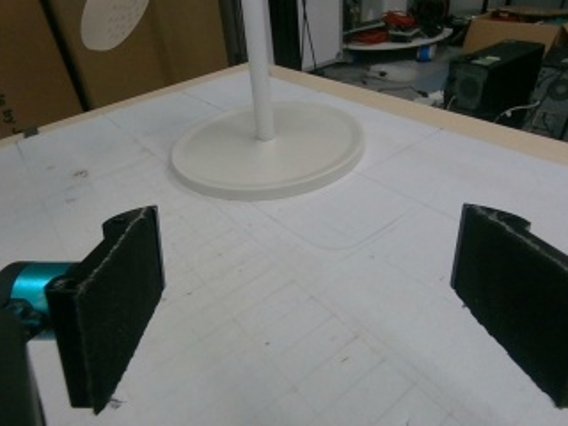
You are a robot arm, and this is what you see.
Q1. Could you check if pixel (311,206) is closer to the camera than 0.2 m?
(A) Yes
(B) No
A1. (B) No

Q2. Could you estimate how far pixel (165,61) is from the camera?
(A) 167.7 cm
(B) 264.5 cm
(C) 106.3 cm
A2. (A) 167.7 cm

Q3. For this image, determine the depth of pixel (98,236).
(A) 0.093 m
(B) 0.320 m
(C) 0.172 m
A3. (B) 0.320 m

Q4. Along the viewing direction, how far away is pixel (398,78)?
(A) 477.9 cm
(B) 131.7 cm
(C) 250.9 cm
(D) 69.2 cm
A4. (C) 250.9 cm

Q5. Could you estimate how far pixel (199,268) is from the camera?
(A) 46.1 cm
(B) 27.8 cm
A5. (B) 27.8 cm

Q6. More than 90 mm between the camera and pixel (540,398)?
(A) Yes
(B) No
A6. (A) Yes

